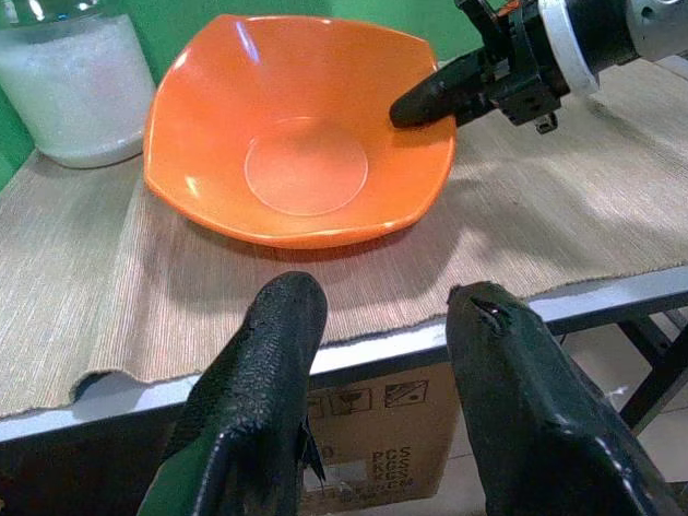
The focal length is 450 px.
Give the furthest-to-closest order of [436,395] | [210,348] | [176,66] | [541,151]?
1. [436,395]
2. [541,151]
3. [176,66]
4. [210,348]

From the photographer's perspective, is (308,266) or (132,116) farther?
(132,116)

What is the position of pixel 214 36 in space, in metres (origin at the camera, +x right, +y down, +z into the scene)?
(-0.090, -0.154, 0.308)

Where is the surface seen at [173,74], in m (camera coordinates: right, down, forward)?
(-0.112, -0.120, 0.290)

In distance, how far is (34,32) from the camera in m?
0.30

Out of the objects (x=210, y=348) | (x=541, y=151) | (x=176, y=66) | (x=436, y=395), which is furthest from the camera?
(x=436, y=395)

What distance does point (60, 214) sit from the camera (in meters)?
0.32

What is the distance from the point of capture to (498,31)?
0.740 feet

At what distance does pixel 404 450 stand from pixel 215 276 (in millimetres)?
499

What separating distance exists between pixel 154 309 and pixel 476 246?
0.649ft

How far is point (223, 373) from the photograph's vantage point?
0.06 metres

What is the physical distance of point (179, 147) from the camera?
0.916 feet

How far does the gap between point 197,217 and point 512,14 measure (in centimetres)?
19.3

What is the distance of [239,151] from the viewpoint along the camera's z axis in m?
0.33

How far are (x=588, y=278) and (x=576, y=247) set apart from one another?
2.6 centimetres

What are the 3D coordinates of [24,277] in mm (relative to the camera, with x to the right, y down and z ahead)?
(-202, 12, 279)

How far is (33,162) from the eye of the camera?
1.217 ft

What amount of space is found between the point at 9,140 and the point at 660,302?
47.3 centimetres

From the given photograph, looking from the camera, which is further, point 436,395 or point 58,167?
point 436,395

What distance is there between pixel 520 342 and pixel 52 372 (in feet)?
0.81

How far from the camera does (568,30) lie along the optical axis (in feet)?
0.68

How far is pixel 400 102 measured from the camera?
0.958 feet
